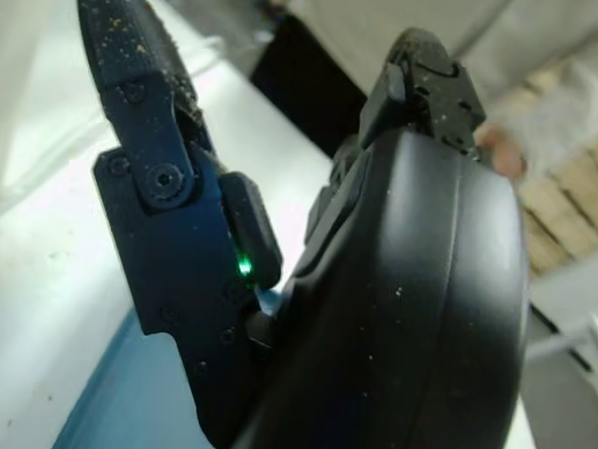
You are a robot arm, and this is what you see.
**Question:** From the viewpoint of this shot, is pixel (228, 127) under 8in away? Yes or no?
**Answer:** No

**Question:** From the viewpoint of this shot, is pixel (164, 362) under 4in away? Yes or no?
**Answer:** No

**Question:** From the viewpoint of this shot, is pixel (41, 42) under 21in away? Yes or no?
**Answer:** Yes

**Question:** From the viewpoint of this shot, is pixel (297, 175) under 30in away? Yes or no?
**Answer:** Yes

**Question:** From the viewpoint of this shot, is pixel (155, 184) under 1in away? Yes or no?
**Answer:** No

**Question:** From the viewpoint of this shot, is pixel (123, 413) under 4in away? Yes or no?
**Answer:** No

